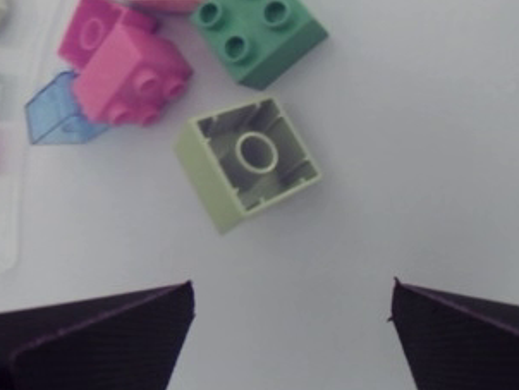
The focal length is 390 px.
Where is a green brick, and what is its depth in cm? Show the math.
Position in the image: (241, 150)
Opposite edges: (193, 183), (292, 129)
Size in the image = √((292 − 193)² + (183 − 129)²) = 113 px
Actual size ≈ 3.5 cm
Depth = focal length × actual size ÷ size in the image = 390 × 3.5 ÷ 113 = 12.1 cm
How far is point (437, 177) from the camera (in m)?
0.117
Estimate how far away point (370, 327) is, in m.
0.130
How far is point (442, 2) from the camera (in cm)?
10.9
